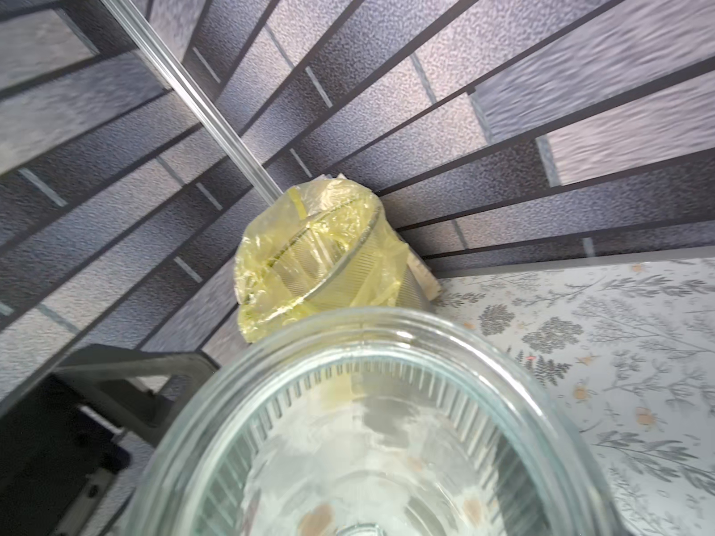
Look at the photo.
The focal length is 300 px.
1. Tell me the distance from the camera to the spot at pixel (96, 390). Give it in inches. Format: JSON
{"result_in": 6.2}
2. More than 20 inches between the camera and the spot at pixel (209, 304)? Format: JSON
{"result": true}
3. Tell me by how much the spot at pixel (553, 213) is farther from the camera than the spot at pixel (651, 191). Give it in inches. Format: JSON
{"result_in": 3.5}
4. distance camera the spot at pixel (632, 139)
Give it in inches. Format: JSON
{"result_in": 14.4}
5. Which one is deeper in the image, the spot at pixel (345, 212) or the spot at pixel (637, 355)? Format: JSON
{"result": "spot at pixel (345, 212)"}
